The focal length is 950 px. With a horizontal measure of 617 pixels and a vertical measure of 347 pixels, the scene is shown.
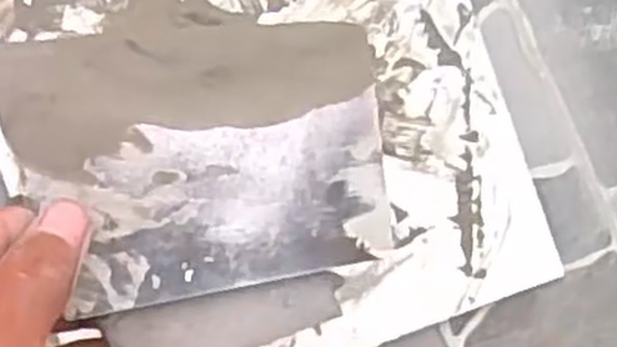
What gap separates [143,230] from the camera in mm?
313

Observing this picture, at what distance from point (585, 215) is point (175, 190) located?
0.863 ft

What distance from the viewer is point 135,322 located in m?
0.31

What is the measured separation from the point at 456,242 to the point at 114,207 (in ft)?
0.73

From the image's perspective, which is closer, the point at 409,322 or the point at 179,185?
the point at 179,185

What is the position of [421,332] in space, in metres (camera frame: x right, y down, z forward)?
(0.058, 0.081, 0.484)

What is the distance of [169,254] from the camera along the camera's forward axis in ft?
1.03

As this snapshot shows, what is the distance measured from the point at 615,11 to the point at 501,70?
73mm

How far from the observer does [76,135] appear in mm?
312

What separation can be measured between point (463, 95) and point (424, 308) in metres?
0.11

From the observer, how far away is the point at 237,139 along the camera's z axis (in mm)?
334

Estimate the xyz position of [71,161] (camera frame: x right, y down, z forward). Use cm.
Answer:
(-7.8, -0.4, 30.9)

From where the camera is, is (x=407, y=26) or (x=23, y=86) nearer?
(x=23, y=86)

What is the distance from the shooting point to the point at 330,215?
0.34 meters

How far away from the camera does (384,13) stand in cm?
47.8

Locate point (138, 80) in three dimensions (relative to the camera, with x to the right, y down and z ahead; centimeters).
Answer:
(-5.9, -3.2, 32.4)

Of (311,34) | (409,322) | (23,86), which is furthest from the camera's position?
(409,322)

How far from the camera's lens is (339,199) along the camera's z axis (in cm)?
34.5

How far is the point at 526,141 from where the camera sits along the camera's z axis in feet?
1.61

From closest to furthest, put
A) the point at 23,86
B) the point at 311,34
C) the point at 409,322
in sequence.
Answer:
the point at 23,86 → the point at 311,34 → the point at 409,322

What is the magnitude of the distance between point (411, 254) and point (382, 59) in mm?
99

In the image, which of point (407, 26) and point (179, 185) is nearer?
point (179, 185)

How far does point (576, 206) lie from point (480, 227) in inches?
2.20
